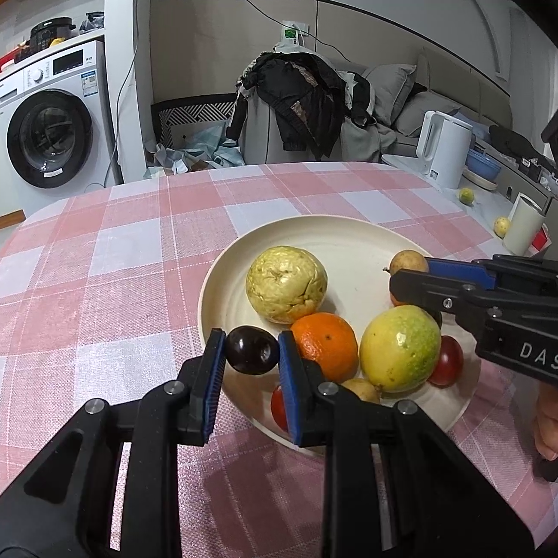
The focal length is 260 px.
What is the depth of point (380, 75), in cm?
124.7
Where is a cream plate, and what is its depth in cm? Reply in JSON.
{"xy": [355, 250], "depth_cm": 27.1}
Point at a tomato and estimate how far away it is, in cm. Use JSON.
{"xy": [448, 368], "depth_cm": 13.9}
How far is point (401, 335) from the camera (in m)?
0.135
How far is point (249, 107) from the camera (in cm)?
120.1
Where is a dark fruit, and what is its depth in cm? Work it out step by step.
Pixel: (253, 351)
Edge pixels: (248, 374), (256, 327)
Apparent size = sqrt((256 - 248)**2 + (374 - 327)**2) = 48 px
True size ~ 2.5 cm
Distance from the camera = focal length * true size / apparent size = 260 * 2.5 / 48 = 13.5 cm
